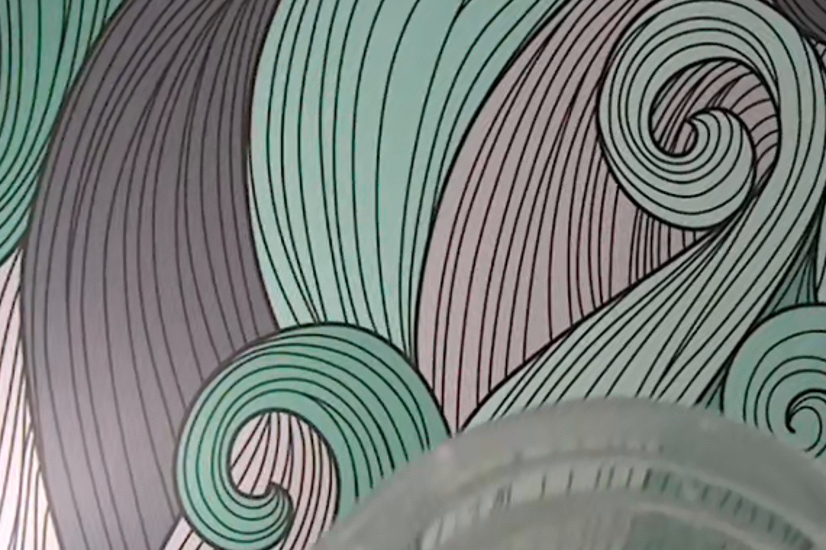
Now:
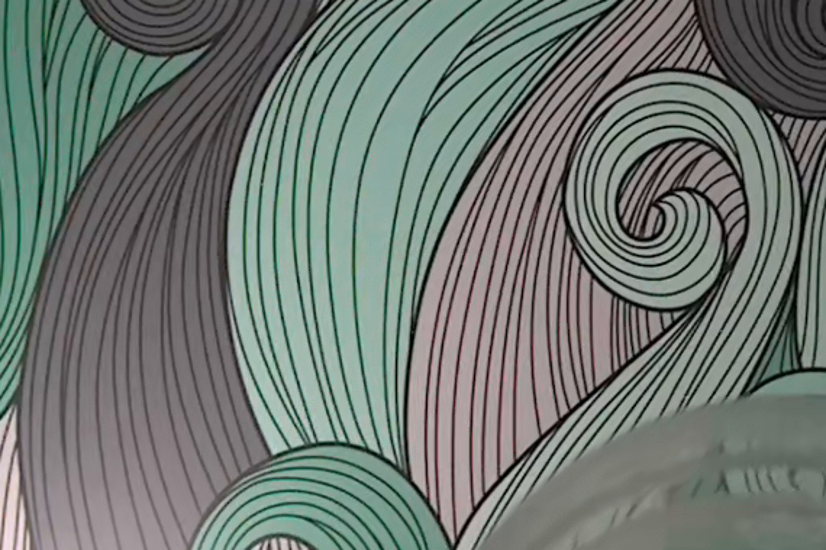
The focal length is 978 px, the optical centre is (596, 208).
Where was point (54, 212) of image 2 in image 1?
[75, 56]
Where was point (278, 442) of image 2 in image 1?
[287, 316]
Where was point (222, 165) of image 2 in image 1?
[252, 29]
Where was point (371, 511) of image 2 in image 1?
[374, 396]
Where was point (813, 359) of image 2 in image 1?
out of view
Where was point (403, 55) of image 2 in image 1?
out of view
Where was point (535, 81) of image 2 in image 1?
out of view
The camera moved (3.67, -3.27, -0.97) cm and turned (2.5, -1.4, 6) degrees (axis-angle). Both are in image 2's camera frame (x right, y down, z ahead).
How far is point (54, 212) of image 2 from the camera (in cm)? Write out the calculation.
Match in image 1: (75, 56)
Lens distortion: small, but non-square pixels can throw off triangulation
Estimated depth ≈ 68.5 cm
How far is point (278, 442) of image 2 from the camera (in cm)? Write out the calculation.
Match in image 1: (287, 316)
Lens distortion: small, but non-square pixels can throw off triangulation
Estimated depth ≈ 69.2 cm
